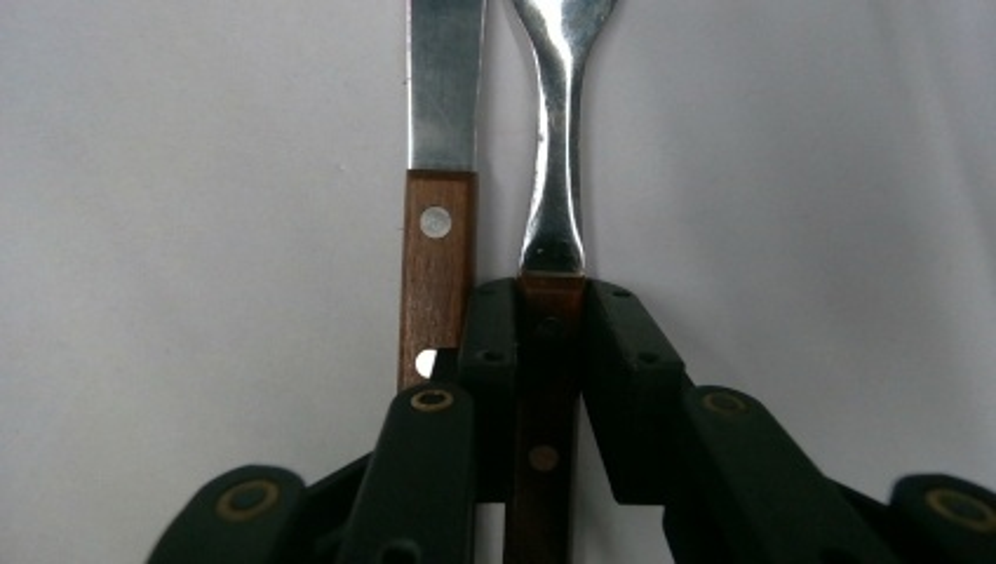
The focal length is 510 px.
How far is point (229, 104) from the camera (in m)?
0.10
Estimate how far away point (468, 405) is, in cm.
6.8
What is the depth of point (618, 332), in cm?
7.7
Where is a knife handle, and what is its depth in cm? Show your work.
Position in the image: (440, 193)
Opposite edges: (434, 347), (441, 171)
Size in pixels = sqrt((441 - 434)^2 + (347 - 171)^2) = 176 px
Real size: about 3.2 cm
Distance = focal length * real size / size in pixels = 510 * 3.2 / 176 = 9.3 cm
